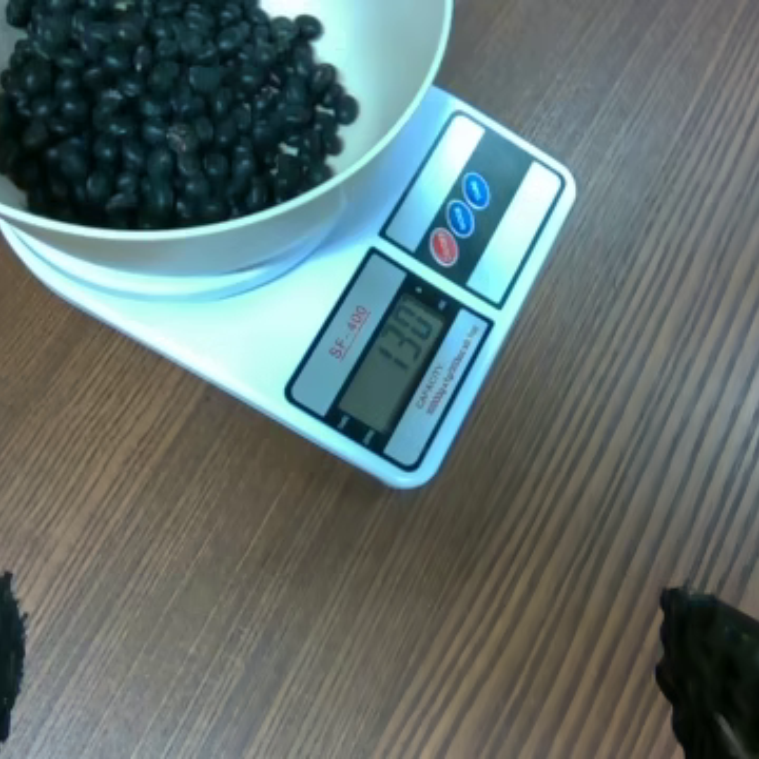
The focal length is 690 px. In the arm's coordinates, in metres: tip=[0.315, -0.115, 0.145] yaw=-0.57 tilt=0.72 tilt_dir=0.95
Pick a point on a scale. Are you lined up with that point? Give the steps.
Scale: pixel (346, 336)
Where the gripper would land if lowered vertically: (332, 586)
Gap right in the image ≈ 0.004 m
Gap up in the image ≈ 0.090 m
Image right, in the arm's axes = (cos(yaw), sin(yaw)) = (cos(-0.57), sin(-0.57)) = (0.842, -0.540)
Image up, in the arm's axes = (-sin(yaw), cos(yaw)) = (0.540, 0.842)
Move = gap right × image right + gap up × image up = 0.004 × (0.842, -0.540) + 0.090 × (0.540, 0.842) = (0.052, 0.074) m
New position = tip + move = (0.315, -0.115) + (0.052, 0.074) = (0.367, -0.041) m
Length of the move = √(0.052² + 0.074²) = 0.090 m
Lined up (within 0.02 m)? 0.090 ≥ 0.02, so no
